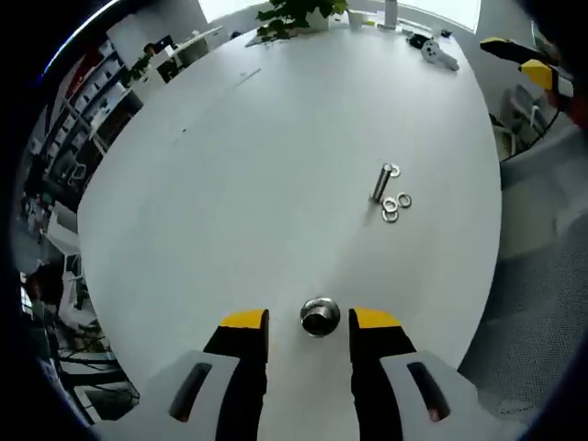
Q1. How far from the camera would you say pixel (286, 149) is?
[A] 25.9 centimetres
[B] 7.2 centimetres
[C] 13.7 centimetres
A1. A

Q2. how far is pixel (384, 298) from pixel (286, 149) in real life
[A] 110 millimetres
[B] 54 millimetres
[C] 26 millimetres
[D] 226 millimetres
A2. D

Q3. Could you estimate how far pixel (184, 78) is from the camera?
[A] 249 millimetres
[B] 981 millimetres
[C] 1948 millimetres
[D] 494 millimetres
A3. D

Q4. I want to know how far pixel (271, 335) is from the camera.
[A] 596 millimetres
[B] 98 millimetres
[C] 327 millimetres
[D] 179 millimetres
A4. D

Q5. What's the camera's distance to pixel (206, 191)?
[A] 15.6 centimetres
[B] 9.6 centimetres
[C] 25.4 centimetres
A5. C

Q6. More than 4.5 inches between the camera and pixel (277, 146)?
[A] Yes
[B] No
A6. A

